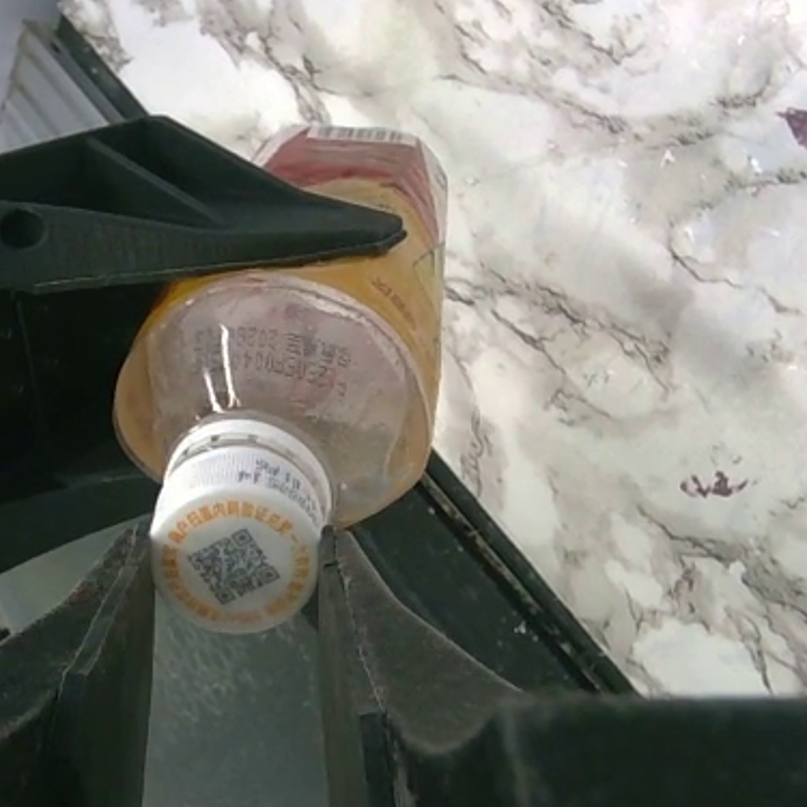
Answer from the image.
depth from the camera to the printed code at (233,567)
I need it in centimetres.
about 14cm

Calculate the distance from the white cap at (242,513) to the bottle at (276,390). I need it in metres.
about 0.04m

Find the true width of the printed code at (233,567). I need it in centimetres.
about 1cm

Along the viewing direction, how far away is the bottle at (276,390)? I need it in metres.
about 0.17m

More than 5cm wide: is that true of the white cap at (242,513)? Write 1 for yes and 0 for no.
0

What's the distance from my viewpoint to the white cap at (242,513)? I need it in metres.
about 0.13m

